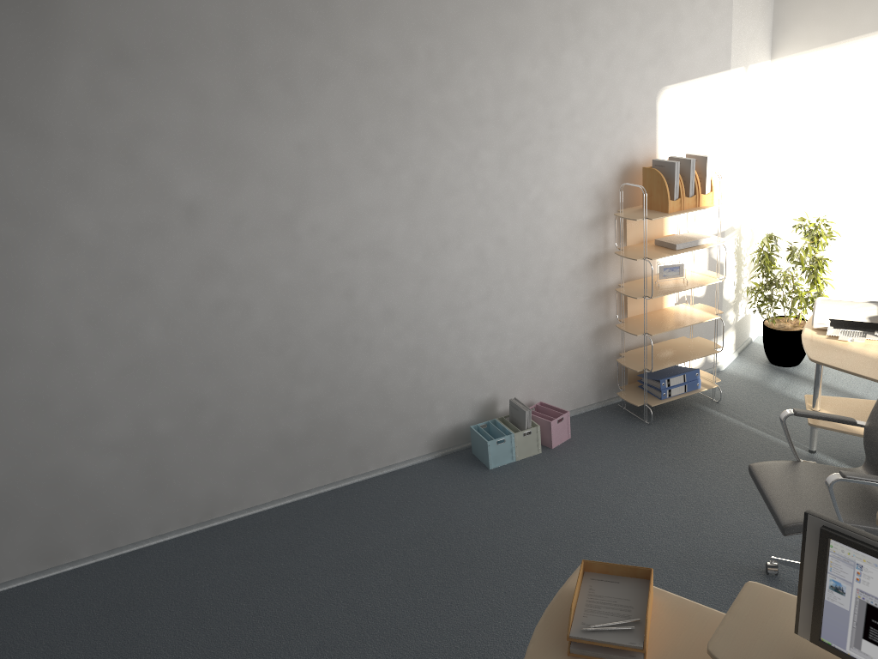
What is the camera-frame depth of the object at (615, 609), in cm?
233.3
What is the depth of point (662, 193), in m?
4.667
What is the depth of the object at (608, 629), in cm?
224.5
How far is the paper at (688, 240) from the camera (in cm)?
489.0
